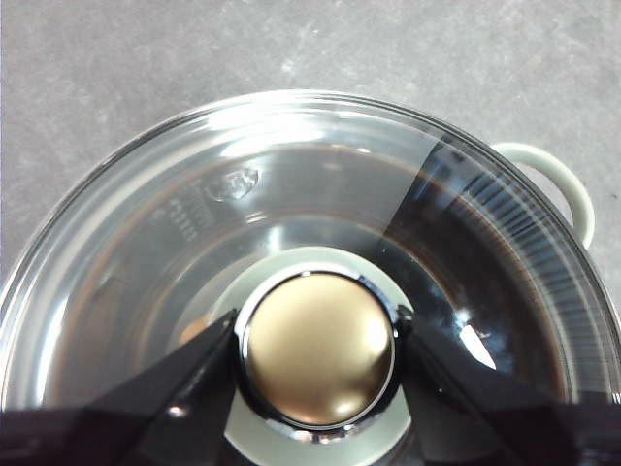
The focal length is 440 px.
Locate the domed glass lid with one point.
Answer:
(195, 223)

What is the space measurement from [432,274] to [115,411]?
165 millimetres

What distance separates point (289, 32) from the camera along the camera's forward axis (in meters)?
0.397

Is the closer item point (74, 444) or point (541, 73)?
point (74, 444)

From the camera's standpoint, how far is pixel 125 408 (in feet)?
0.284

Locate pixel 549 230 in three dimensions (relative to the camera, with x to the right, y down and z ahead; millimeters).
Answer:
(100, -1, 191)

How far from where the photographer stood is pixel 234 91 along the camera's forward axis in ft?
1.225

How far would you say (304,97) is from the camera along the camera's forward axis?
199mm

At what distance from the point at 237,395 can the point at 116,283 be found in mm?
88

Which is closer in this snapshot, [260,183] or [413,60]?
[260,183]

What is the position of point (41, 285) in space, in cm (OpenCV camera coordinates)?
(-10.7, 2.0, 17.1)

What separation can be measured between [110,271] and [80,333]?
27mm

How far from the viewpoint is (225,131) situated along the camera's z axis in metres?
0.194

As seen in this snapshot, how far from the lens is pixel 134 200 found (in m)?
0.188

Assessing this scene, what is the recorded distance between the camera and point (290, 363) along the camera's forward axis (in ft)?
0.391

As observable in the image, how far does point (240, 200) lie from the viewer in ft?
0.679

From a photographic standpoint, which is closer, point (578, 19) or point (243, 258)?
point (243, 258)

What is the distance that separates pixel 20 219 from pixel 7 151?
6.2 centimetres
